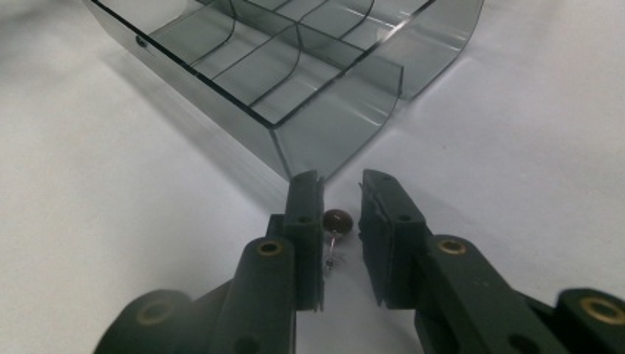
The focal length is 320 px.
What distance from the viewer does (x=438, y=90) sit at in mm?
147

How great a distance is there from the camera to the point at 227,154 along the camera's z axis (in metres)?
0.15

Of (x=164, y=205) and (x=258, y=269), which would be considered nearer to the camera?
(x=258, y=269)

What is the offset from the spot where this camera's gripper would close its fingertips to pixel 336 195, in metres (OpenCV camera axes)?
(0.001, 0.001, 0.013)

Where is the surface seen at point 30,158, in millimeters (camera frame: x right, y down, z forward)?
(-150, -9, 169)

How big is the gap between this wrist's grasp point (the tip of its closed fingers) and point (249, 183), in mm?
42

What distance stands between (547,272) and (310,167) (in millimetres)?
82

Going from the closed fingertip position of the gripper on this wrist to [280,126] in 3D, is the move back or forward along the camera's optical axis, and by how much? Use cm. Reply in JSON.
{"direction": "back", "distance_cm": 2.4}

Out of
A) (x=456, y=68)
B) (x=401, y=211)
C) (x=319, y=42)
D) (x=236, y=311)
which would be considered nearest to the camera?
(x=236, y=311)

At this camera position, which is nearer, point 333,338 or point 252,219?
point 333,338

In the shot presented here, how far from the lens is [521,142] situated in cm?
12.5

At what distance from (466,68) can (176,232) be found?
0.15 meters

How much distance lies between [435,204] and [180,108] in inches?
5.33

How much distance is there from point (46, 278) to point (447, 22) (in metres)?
0.19

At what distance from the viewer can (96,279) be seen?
12.2cm

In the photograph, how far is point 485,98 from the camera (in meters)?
0.14

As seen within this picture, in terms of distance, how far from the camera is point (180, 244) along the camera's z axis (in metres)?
0.12

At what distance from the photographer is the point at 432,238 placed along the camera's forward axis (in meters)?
0.07

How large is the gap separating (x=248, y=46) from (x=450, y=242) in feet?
0.55

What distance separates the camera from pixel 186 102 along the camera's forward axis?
173 mm

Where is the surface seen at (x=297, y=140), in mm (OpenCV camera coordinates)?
(-5, -11, 99)

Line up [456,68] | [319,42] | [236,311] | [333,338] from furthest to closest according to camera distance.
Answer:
[319,42] > [456,68] > [333,338] > [236,311]

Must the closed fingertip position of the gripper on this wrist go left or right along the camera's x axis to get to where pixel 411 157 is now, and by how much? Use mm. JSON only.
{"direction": "right", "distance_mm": 32}

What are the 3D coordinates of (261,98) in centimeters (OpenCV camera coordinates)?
(-2.5, -4.0, 16.2)

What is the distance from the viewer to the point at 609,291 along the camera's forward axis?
0.09 m

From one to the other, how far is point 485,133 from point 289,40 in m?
0.12

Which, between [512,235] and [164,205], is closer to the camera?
[512,235]
